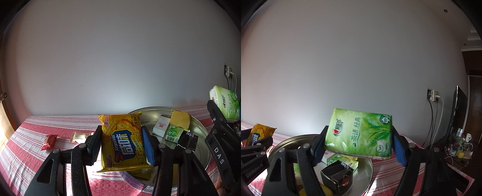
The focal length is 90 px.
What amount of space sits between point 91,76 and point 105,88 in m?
0.072

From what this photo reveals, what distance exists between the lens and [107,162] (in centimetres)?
7.7

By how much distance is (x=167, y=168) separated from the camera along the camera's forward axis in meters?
0.046

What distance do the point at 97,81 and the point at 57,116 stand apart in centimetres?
28.1

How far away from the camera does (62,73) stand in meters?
0.315

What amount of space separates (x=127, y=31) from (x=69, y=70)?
0.267 m

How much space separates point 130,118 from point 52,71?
401mm

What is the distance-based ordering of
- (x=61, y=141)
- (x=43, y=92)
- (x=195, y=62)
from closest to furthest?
(x=61, y=141) < (x=195, y=62) < (x=43, y=92)

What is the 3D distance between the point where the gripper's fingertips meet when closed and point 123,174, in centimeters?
9.4

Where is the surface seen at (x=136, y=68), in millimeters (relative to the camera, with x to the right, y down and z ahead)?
(55, -129, 320)

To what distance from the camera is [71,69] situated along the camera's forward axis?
1.018ft

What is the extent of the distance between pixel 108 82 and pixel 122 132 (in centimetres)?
27.3

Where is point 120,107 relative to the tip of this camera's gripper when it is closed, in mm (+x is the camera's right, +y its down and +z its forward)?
(-4, -18, 260)

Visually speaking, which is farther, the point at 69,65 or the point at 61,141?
the point at 69,65

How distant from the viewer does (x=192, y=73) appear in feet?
1.052

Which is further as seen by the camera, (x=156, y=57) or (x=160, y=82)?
(x=160, y=82)

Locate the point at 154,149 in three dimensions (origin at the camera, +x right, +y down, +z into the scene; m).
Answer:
(0.029, 0.039, 0.069)

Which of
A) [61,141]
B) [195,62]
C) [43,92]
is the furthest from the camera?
[43,92]

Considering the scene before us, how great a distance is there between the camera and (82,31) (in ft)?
0.805

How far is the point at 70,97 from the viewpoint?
364 mm

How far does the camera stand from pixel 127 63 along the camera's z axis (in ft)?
1.021

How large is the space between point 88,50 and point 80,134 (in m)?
0.288

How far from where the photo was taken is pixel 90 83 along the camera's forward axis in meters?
0.341

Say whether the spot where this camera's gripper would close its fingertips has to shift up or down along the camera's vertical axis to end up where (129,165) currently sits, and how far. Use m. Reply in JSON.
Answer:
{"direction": "down", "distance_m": 0.025}

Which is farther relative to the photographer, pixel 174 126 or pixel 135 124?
pixel 174 126

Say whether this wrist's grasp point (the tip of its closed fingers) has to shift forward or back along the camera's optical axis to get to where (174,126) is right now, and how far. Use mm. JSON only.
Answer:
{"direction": "forward", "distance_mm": 115}

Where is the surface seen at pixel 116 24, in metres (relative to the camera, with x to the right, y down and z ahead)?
(-0.019, -0.285, 0.240)
